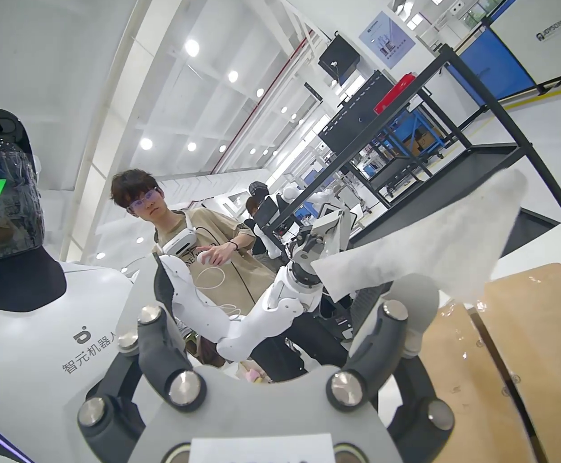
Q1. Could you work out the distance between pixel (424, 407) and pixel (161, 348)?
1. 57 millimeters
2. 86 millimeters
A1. 2

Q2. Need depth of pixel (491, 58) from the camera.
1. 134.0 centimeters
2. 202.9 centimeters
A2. 2

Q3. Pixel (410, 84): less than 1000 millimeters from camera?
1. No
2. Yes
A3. 2

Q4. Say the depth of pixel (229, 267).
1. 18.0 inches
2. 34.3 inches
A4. 2

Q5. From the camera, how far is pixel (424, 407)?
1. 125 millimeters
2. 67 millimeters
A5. 2

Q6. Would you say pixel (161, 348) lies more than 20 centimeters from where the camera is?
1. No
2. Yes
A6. 1

